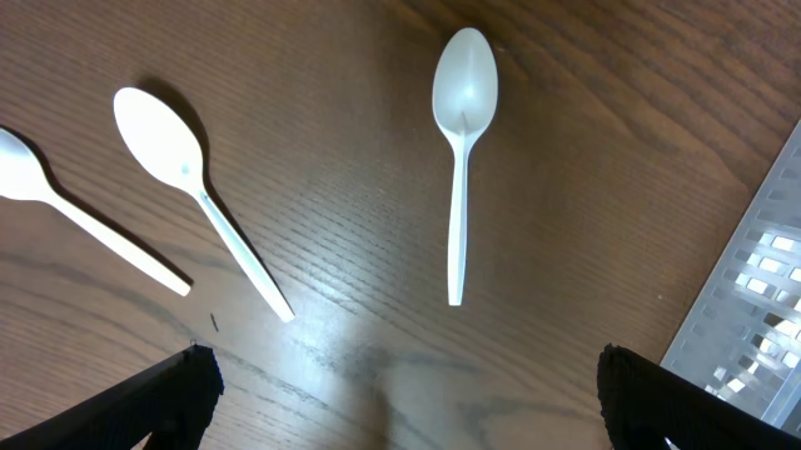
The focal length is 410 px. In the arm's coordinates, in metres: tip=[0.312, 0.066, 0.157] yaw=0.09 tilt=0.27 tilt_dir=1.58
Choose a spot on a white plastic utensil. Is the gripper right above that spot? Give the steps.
White plastic utensil: at (466, 79)
Going straight down, the gripper lands at: (395, 228)
Error right in the picture: about 0.039 m
Error up in the picture: about 0.091 m
Picture right, in the arm's axes = (cos(yaw), sin(yaw)) = (cos(0.09), sin(0.09)) = (0.996, 0.090)
Picture up, in the arm's axes = (-sin(yaw), cos(yaw)) = (-0.090, 0.996)
Move = error right * picture right + error up * picture up = 0.039 * (0.996, 0.090) + 0.091 * (-0.090, 0.996) = (0.031, 0.094) m
New position = tip + move = (0.312, 0.066) + (0.031, 0.094) = (0.343, 0.160) m
Length of the move = sqrt(0.031^2 + 0.094^2) = 0.099 m
Lined up (within 0.02 m)? 0.099 >= 0.02, so no
